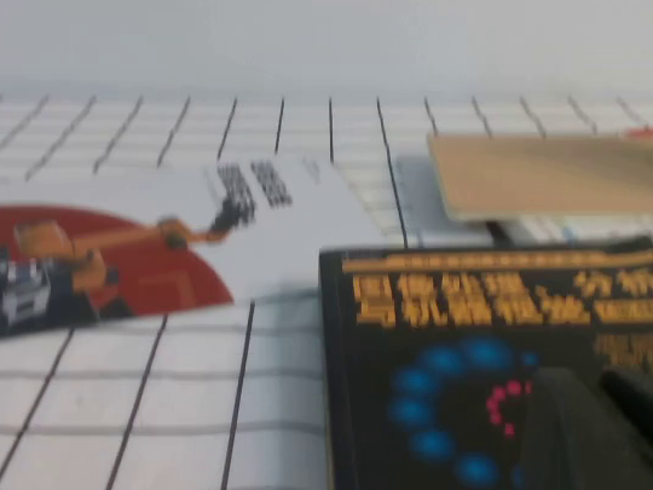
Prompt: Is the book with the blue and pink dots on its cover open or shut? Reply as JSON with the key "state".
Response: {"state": "shut"}

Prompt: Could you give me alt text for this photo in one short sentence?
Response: A dark book with yellow Chinese lettering lies on a white grid-patterned surface near a white item with a red design.

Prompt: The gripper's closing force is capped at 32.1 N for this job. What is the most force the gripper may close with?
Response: 32.1 N

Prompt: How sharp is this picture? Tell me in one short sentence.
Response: The picture is blurry, with soft edges throughout.

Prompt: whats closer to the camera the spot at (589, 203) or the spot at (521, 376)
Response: the spot at (521, 376)

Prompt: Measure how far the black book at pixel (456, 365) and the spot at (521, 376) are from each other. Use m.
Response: 0.028 m

